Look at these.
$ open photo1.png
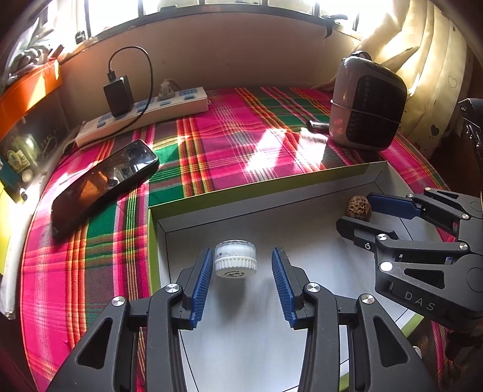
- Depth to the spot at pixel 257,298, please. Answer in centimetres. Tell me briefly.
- Somewhere near 12cm.
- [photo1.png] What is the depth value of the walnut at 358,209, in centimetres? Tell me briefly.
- It's roughly 13cm from the lens.
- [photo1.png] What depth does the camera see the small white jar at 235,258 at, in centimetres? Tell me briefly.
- Looks like 11cm.
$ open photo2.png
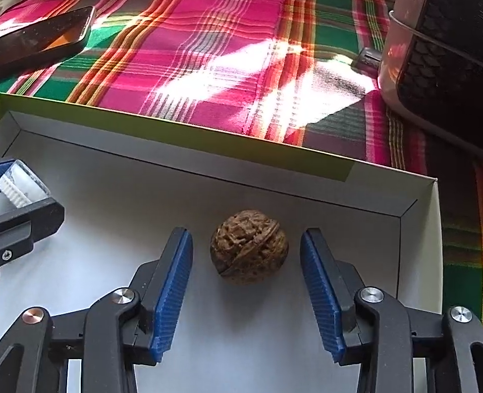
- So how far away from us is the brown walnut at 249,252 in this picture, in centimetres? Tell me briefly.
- The camera is 11cm from the brown walnut at 249,252.
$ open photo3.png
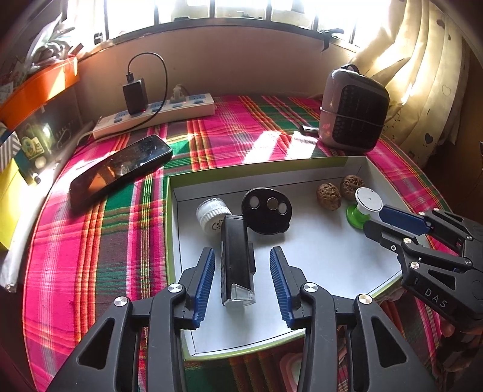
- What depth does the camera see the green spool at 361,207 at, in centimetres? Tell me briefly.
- About 16cm.
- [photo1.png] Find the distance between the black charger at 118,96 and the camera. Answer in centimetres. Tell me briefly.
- Somewhere near 22cm.
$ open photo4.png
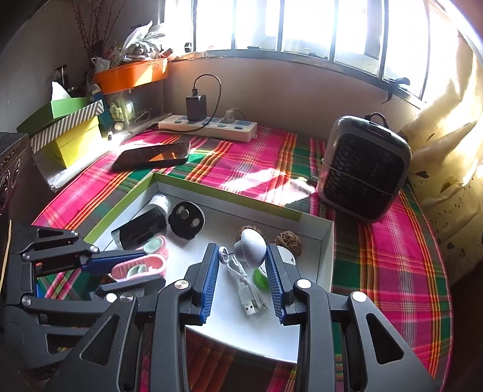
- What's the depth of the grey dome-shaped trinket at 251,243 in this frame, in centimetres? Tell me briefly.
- It's roughly 11cm from the lens.
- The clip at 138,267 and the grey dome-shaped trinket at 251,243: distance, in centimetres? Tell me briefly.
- Around 10cm.
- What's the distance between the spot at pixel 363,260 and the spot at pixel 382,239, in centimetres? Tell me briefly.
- 6cm or so.
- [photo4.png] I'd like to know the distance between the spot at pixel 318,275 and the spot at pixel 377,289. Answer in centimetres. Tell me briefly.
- Looks like 8cm.
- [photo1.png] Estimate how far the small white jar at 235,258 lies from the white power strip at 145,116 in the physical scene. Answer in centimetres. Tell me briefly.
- I get 27cm.
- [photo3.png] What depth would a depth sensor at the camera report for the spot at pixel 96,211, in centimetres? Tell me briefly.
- Close to 17cm.
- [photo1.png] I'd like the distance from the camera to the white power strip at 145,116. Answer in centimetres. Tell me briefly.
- That's 25cm.
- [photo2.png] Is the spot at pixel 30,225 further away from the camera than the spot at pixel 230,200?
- No.
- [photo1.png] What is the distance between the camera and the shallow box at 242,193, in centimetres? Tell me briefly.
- Approximately 13cm.
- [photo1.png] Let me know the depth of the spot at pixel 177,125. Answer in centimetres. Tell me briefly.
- Roughly 25cm.
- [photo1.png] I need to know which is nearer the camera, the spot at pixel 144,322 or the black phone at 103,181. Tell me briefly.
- Closer: the spot at pixel 144,322
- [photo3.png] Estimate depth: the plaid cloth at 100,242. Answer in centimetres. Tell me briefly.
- It's about 15cm away.
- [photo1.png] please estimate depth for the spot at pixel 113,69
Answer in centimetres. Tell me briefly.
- Approximately 26cm.
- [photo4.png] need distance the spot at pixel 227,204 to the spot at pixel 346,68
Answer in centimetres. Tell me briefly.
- About 44cm, straight-line.
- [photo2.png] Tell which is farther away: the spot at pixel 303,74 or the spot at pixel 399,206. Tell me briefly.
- The more distant is the spot at pixel 303,74.
